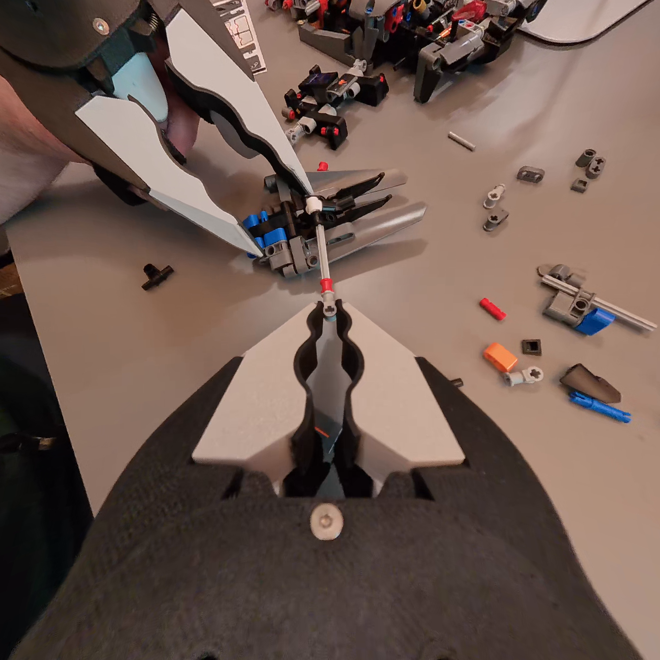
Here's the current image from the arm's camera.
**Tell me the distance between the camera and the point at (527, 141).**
about 0.201m

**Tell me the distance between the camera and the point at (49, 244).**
about 0.228m

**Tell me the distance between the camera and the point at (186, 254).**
about 0.206m

